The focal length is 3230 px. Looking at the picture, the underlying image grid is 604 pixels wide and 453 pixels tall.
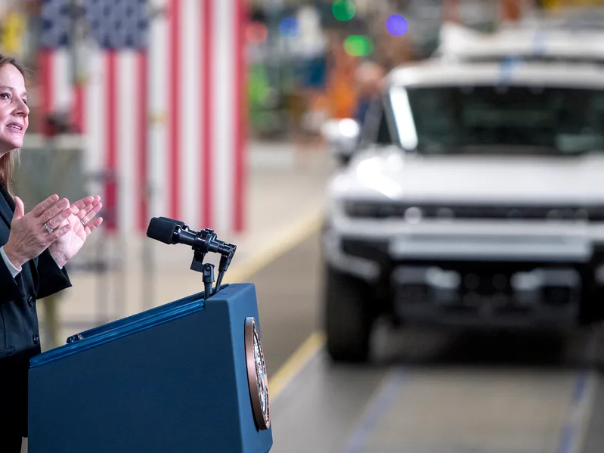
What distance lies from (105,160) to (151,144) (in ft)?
2.64

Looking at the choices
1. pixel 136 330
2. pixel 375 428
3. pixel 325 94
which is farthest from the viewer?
pixel 325 94

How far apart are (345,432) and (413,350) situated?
15.3 feet

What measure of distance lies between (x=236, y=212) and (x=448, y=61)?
30.4ft

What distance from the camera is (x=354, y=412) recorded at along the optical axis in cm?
1676

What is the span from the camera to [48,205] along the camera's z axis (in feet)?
20.7

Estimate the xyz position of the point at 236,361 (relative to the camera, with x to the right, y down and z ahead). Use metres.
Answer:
(-0.12, 0.26, 6.18)

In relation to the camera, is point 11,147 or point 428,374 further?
point 428,374

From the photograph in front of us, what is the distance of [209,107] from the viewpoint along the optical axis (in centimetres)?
3211

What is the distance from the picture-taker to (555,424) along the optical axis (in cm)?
1622

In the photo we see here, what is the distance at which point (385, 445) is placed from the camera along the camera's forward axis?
601 inches

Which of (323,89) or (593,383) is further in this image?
(323,89)

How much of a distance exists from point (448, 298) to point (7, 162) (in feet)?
36.7

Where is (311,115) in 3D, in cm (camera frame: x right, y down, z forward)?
(17, -196, 5688)

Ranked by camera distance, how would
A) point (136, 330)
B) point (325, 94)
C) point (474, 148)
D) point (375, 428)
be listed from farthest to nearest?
1. point (325, 94)
2. point (474, 148)
3. point (375, 428)
4. point (136, 330)

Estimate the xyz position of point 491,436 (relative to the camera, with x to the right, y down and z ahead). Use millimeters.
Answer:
(919, 1018, 15686)

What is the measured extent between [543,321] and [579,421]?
75.3 inches

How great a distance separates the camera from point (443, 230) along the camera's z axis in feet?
59.1

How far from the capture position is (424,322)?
1838 cm

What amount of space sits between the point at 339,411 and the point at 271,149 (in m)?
49.1

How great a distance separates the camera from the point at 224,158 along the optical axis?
32.4m

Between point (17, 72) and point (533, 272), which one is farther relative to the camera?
point (533, 272)

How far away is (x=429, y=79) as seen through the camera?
20578 mm
